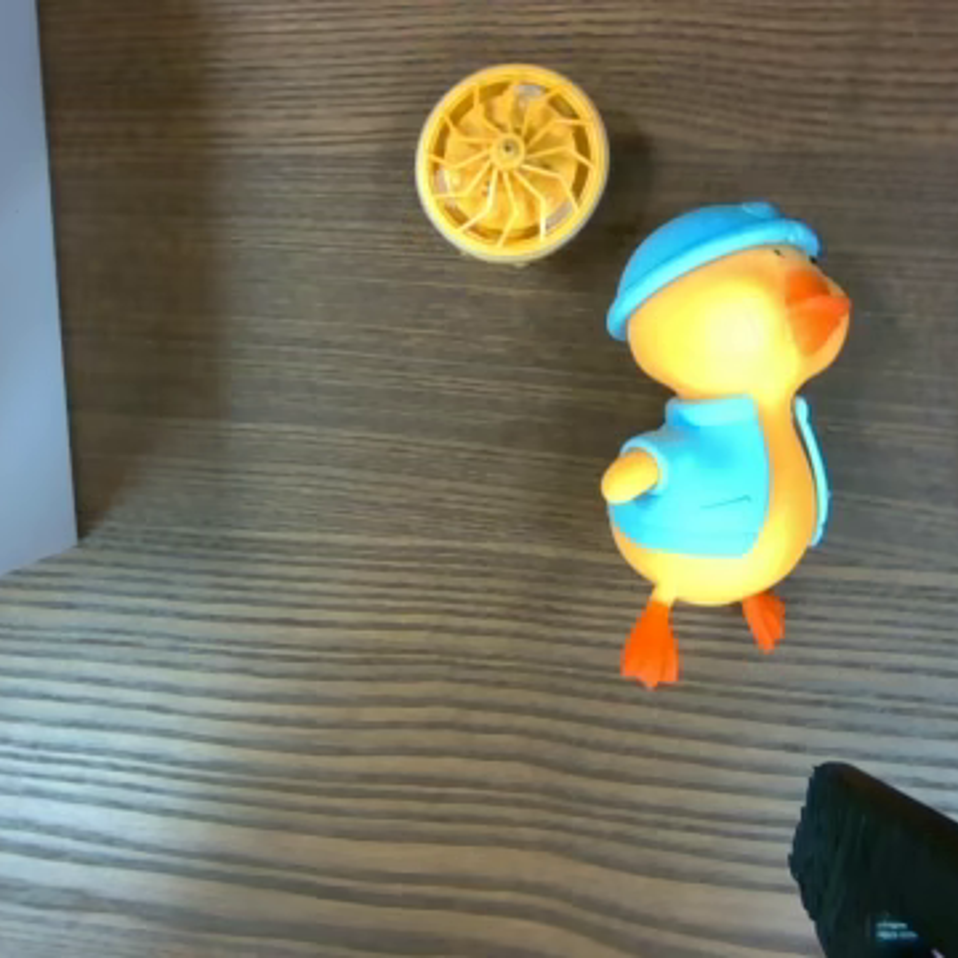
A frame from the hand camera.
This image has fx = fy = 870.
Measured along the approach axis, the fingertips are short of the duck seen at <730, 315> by 5.2 inches.
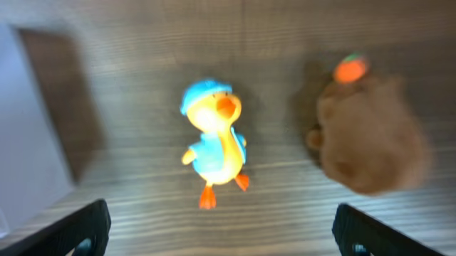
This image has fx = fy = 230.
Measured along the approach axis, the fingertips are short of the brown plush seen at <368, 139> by 3.9 inches.
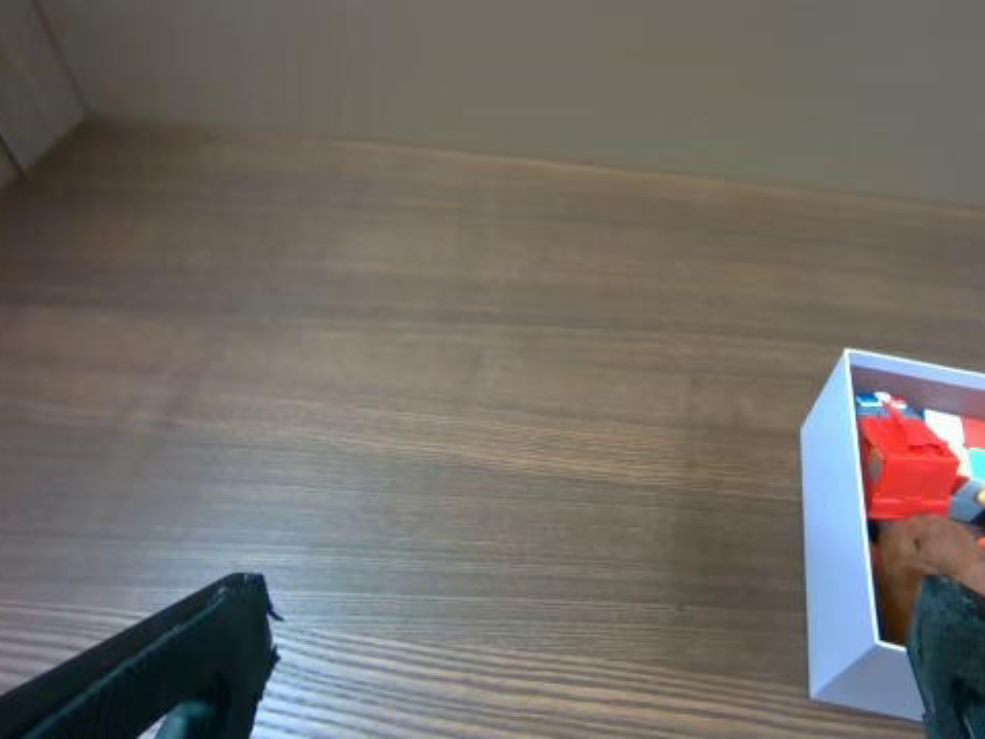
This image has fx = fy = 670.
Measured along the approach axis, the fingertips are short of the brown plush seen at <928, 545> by 8.4 inches.
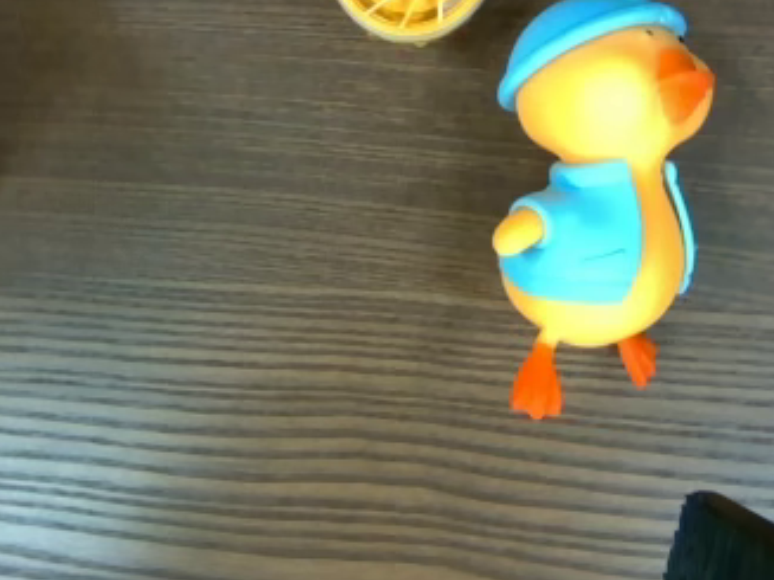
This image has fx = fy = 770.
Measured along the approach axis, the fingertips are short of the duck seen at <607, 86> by 5.2 inches.
